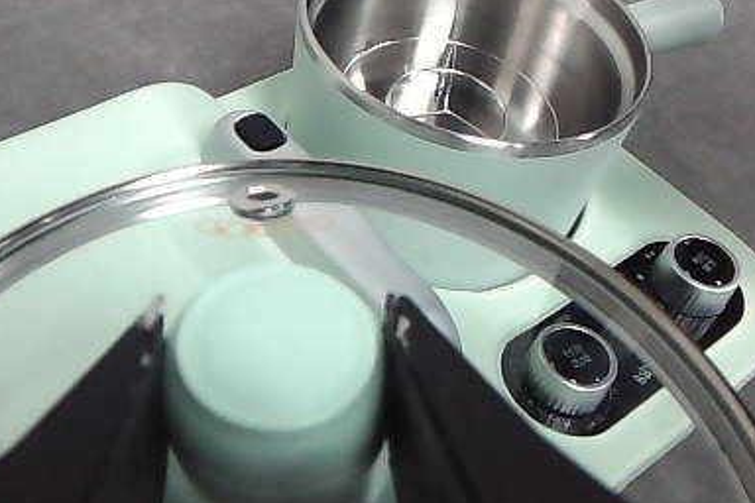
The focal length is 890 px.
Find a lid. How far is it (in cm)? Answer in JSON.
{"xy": [225, 315], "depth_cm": 11.0}
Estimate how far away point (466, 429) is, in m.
0.086
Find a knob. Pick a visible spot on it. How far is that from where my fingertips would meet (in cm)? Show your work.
Where the fingertips would meet: at (283, 335), depth: about 12.3 cm
Knob: at (573, 366), depth: about 35.2 cm
Forward = object depth - fingertip depth = 35.2 - 12.3 = 22.9 cm
Right of the fingertips: about 11.6 cm
Down from the fingertips: about 6.7 cm
Distance = sqrt(forward^2 + right^2 + down^2) = sqrt(22.9^2 + 11.6^2 + 6.7^2) = 26.5 cm
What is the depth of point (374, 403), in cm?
10.5
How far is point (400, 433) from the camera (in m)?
0.108
